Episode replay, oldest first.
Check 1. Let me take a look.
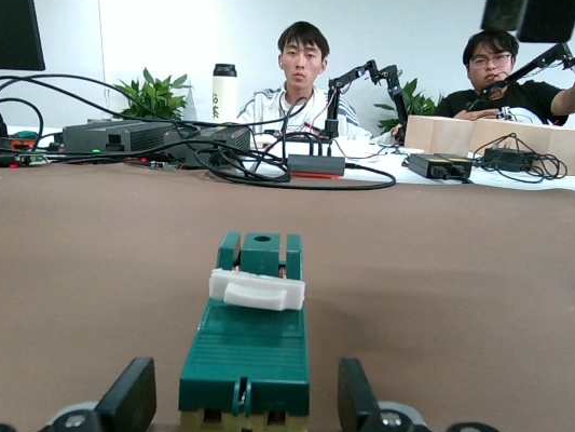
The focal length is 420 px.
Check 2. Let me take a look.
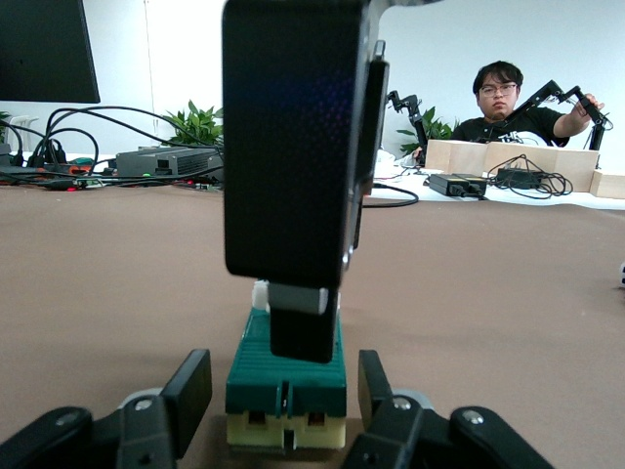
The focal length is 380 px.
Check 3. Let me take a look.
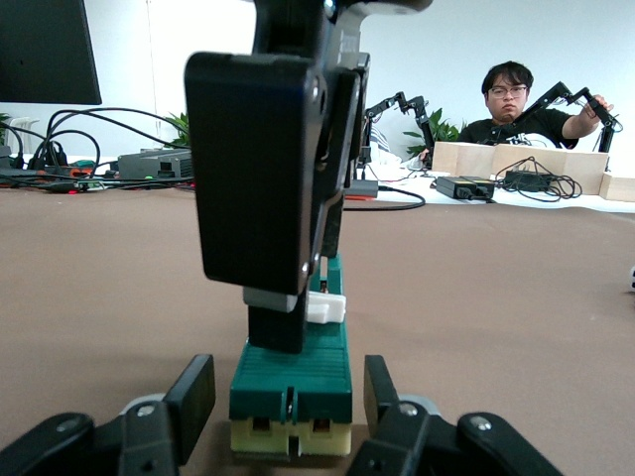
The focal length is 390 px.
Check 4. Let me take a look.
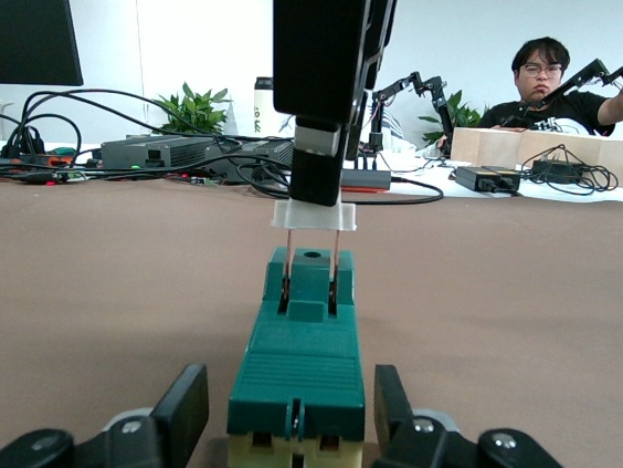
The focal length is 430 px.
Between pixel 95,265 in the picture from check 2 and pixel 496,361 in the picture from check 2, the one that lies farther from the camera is pixel 95,265 in the picture from check 2.
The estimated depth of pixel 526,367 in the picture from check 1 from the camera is 7.8 in.
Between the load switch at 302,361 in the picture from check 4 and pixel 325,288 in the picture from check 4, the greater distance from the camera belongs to pixel 325,288 in the picture from check 4.
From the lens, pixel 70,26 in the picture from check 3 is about 27.9 in away.
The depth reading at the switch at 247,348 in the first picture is 5.9 in.
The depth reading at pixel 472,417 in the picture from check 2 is 4.1 in.
